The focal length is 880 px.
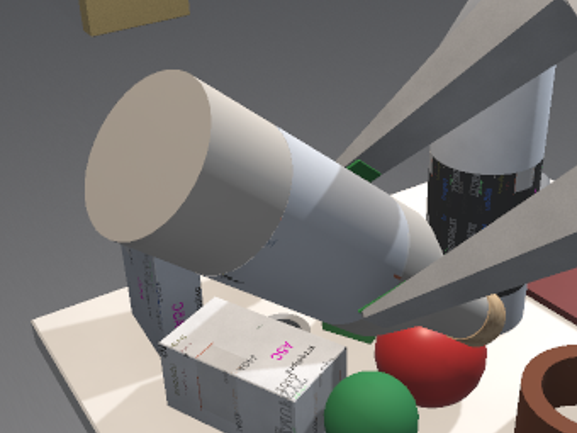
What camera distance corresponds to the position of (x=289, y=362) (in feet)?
2.065

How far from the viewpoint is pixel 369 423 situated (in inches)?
23.18

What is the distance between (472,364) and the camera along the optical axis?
0.640m

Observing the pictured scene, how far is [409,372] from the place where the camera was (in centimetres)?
63.8

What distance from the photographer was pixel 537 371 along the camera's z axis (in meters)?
0.638

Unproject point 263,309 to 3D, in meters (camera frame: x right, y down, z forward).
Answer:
(-0.022, 0.084, 0.793)

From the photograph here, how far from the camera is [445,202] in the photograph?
0.701 m

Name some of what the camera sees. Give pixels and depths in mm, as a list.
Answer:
- ball [370, 418]: 589 mm
- box [252, 377]: 617 mm

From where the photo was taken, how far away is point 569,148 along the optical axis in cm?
279.4

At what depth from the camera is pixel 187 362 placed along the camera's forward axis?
0.645m
